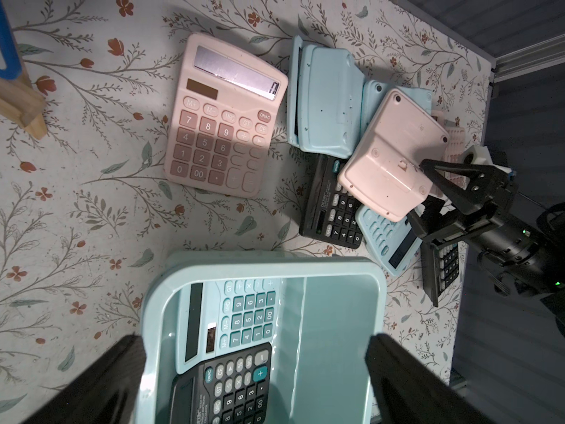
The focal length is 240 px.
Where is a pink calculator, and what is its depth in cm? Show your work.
Pixel: (230, 87)
Edge pixels: (174, 104), (273, 128)
Span in pixels = sqrt((273 - 174)^2 + (128 - 104)^2) = 102 px
Actual span ≈ 11.7 cm
Distance from the camera = focal length * actual span / span in pixels = 240 * 11.7 / 102 = 27.5 cm
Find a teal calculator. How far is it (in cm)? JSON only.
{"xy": [228, 312], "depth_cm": 28.0}
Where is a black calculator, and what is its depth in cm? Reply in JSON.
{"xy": [218, 393], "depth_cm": 28.5}
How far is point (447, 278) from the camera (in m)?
0.482
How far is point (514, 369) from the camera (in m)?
0.525
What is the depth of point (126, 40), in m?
0.247
